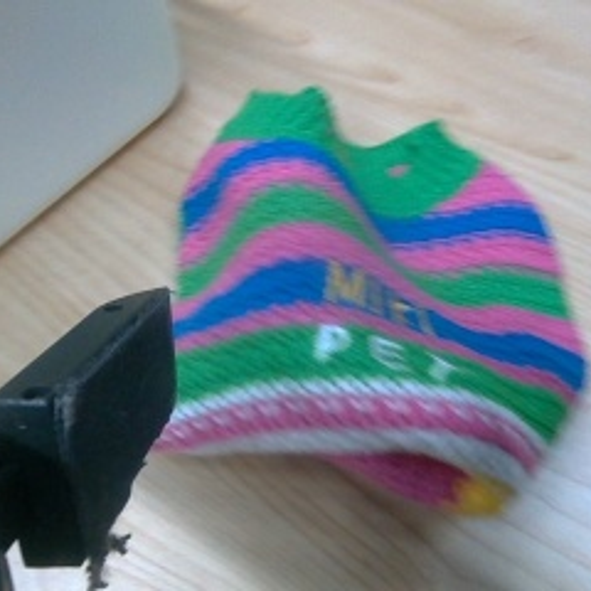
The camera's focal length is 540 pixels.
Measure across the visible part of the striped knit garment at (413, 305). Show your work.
Actual span: about 13.1 cm
Edge pixels: (180, 258), (578, 339)
Span in the image = sqrt((578 - 180)^2 + (339 - 258)^2) = 406 px
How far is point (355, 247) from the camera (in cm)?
14.3
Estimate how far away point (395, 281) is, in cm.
14.8
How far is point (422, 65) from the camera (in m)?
0.25
